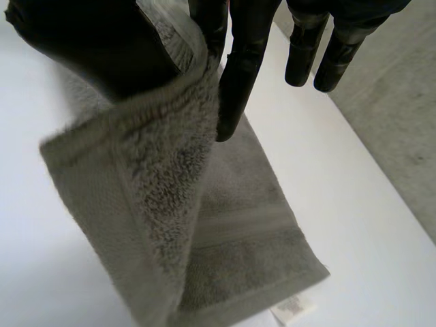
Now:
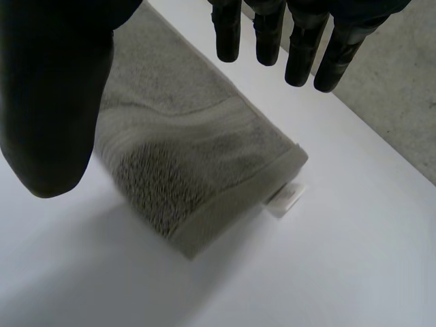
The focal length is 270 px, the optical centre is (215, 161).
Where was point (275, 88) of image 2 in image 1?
[331, 184]
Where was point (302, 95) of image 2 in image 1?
[358, 193]
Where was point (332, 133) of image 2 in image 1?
[377, 242]
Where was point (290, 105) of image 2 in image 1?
[341, 204]
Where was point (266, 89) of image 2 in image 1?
[321, 184]
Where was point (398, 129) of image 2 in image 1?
out of view
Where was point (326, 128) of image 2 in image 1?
[373, 236]
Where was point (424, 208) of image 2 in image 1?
out of view
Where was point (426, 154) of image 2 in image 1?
out of view
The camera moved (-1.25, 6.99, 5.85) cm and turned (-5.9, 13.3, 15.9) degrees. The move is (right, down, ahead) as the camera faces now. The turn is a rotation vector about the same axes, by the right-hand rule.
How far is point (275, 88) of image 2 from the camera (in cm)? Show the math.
Match in image 1: (331, 184)
Lens distortion: small
Corrected for the turn = (331, 184) rotated by (5.9, -13.3, -15.9) degrees = (261, 134)
Parallax in y = 134 - 88 = 46 px
Pixels from centre = 134 - 161 = -27 px
Depth = (focal length · move down - pixels from centre · move ahead) / parallax = (270 · 6.99 - (-27) · 5.85) / 46 = (1887.3 - (-157.95)) / 46 = 2045.25 / 46 = 44.5 cm
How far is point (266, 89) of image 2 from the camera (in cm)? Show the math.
Match in image 1: (321, 184)
Lens distortion: small
Corrected for the turn = (321, 184) rotated by (5.9, -13.3, -15.9) degrees = (253, 136)
Parallax in y = 136 - 89 = 47 px
Pixels from centre = 136 - 161 = -25 px
Depth = (focal length · move down - pixels from centre · move ahead) / parallax = (270 · 6.99 - (-25) · 5.85) / 47 = (1887.3 - (-146.25)) / 47 = 2033.55 / 47 = 43.3 cm
